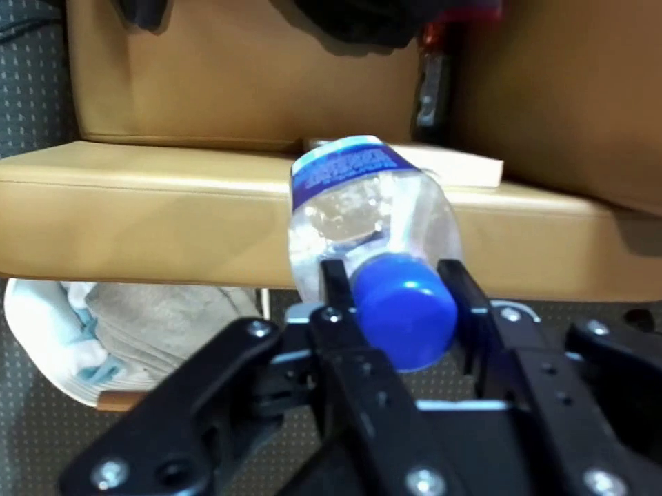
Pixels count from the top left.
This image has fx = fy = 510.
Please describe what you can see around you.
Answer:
My black gripper is at a bottle in front of a tan, leather-like seat. A pale container with folded cloths sits on the dark, dotted floor to the left, and a few dark items and a white object rest on the seat.
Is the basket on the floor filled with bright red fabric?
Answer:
No, the fabric is grey, white and pale blue.
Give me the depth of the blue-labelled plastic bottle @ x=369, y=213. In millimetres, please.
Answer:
Around 180 mm.
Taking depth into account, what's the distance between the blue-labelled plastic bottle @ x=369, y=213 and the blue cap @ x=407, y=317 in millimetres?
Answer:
Around 47 mm.
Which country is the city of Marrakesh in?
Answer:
Marrakesh is in Morocco.
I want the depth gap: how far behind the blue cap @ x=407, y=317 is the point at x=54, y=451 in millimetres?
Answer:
Around 1078 mm.
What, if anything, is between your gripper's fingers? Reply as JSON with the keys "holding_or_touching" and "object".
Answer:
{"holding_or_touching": true, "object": "clear plastic bottle"}
